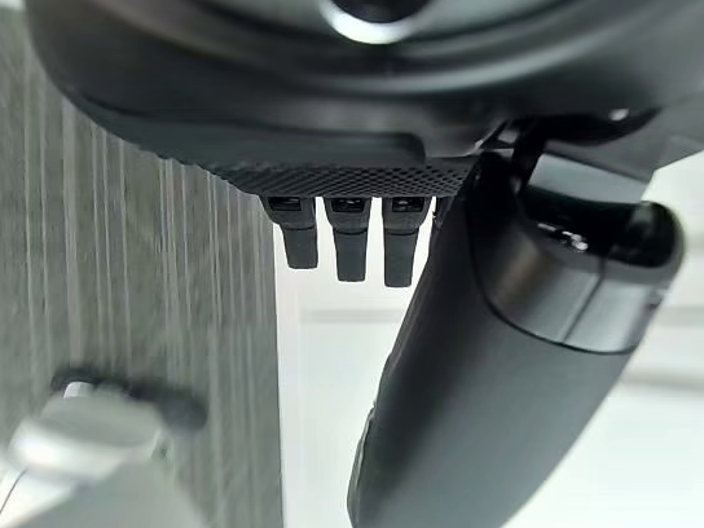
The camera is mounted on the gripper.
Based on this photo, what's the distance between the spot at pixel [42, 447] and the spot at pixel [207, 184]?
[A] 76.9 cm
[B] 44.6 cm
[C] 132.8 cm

[B]

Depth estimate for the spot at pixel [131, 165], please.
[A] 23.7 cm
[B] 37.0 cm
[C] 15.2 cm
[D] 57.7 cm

[D]

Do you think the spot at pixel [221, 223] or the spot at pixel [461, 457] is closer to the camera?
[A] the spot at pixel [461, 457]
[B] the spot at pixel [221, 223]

[A]

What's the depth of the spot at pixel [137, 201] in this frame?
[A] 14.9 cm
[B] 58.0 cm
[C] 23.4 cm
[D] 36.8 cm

[B]

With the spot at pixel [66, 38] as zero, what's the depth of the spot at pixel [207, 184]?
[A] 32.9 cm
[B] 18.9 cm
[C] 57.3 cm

[C]

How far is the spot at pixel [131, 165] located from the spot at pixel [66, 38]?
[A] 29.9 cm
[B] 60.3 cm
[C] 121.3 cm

[B]

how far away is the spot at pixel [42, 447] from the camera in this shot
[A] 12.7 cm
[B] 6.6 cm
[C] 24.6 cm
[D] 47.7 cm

[C]

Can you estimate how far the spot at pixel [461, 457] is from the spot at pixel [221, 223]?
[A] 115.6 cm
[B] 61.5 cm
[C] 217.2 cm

[B]

